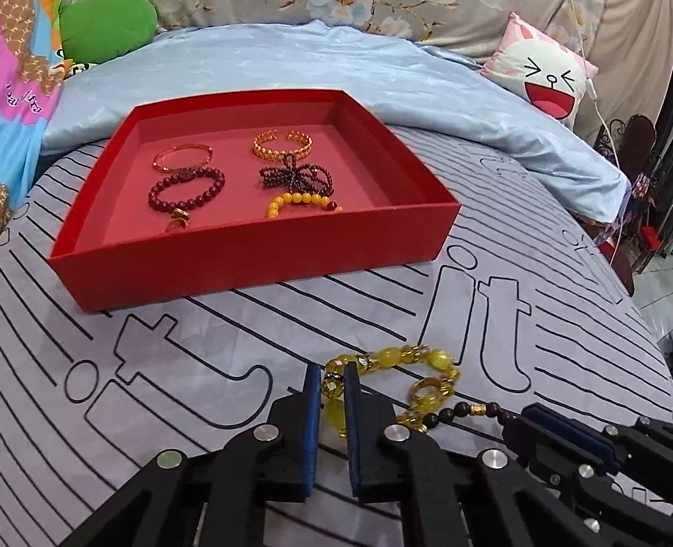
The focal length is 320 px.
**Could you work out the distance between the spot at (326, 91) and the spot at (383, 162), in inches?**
5.4 inches

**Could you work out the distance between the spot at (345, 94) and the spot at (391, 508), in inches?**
14.6 inches

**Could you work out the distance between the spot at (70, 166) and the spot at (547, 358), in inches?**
19.4 inches

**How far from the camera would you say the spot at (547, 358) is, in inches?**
6.9 inches

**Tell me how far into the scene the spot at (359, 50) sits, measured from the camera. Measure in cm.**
67.5 centimetres

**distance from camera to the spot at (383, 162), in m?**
0.263 metres

